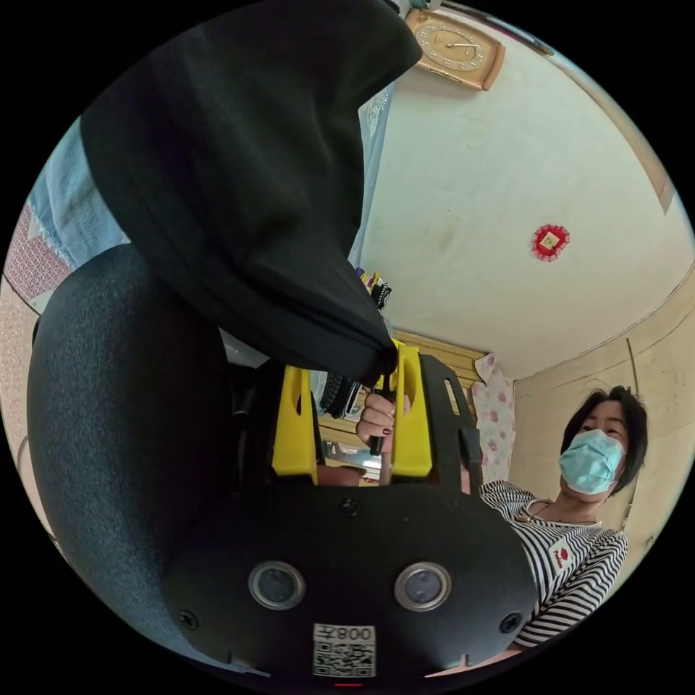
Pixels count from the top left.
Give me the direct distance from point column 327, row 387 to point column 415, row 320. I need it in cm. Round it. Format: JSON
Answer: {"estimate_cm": 125}
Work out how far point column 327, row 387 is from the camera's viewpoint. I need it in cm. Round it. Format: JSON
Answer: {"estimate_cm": 108}
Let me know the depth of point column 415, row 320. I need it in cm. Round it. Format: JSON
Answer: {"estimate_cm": 193}
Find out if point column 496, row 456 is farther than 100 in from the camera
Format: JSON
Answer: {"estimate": false}
